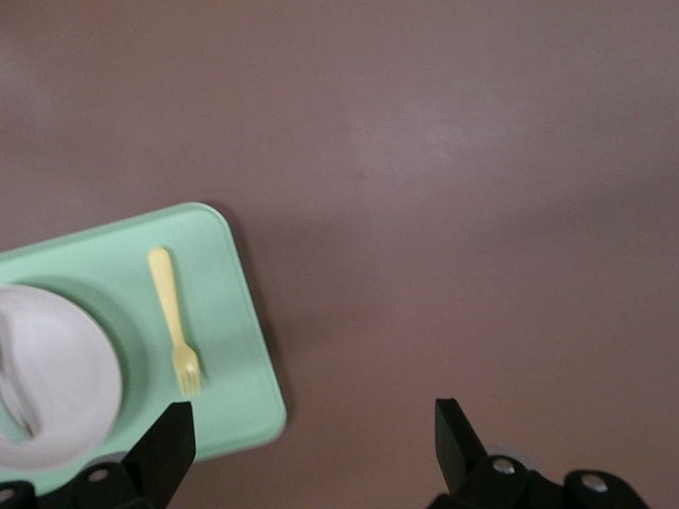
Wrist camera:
1. What's the forward offset of the plate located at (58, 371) from the fingertips along the tool axis?
A. 41.8 centimetres B. 25.6 centimetres
B.
2. Which direction, left or right, aligns the end effector with the plate?
A. right B. left
B.
